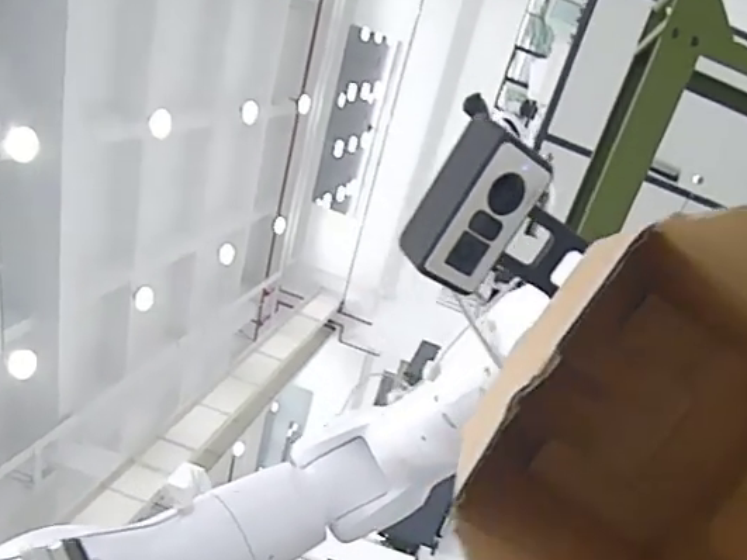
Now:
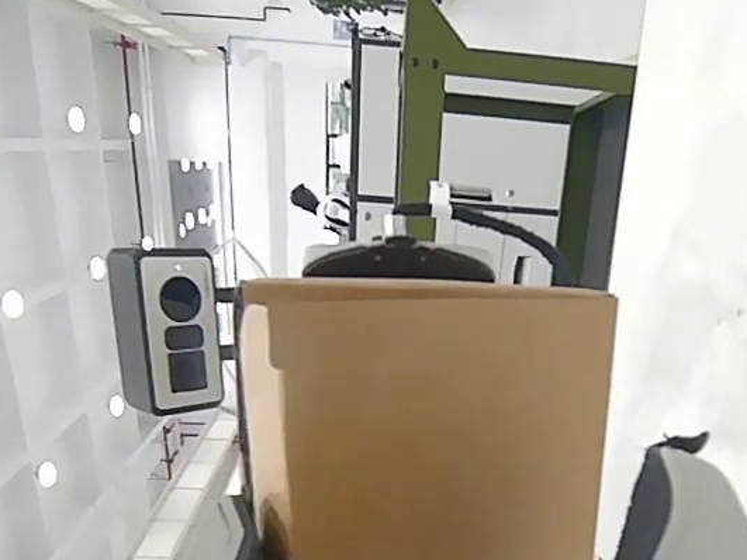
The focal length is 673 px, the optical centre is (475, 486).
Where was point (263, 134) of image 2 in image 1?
[452, 25]
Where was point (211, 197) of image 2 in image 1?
[380, 75]
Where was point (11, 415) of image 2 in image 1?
[129, 230]
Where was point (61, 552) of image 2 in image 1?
[136, 373]
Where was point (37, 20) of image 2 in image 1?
out of view
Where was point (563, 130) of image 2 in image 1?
out of view
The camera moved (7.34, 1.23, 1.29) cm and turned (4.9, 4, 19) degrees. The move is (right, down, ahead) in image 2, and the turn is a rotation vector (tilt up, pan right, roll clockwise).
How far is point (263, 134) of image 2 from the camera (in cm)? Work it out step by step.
In image 1: (452, 25)
Lens distortion: too large to triangulate
Depth by eye ≈ 509.0 cm
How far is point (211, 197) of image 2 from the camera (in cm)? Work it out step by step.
In image 1: (380, 75)
Lens distortion: too large to triangulate
Depth by eye ≈ 549.7 cm
